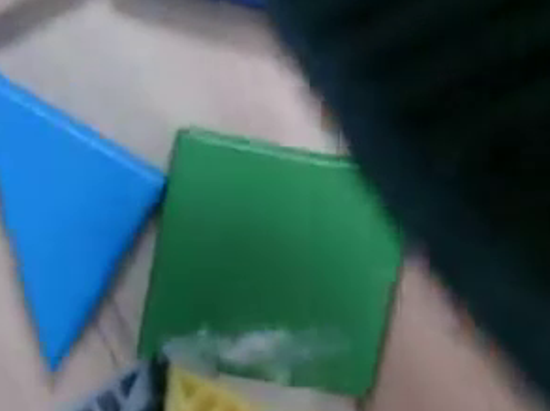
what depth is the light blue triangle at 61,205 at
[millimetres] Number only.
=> 129
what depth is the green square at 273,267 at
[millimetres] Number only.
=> 131
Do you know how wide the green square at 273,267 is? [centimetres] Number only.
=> 3.8
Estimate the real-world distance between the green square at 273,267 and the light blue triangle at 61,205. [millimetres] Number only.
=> 34
